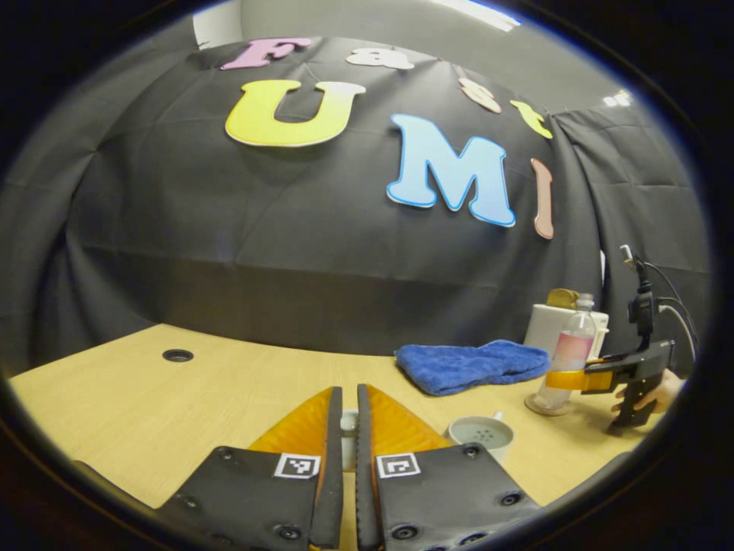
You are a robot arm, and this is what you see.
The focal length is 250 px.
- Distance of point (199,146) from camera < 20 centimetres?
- No.
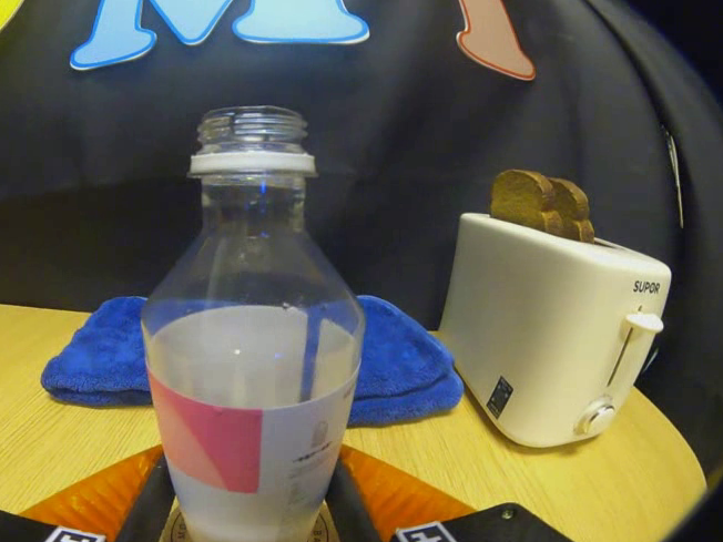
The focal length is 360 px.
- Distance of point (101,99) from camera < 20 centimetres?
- No.
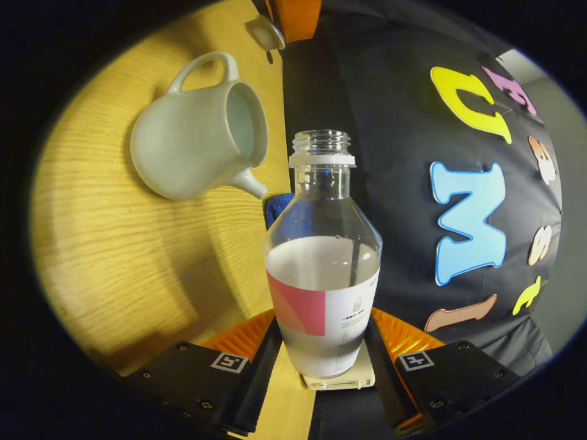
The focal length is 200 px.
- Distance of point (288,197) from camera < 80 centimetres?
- Yes.
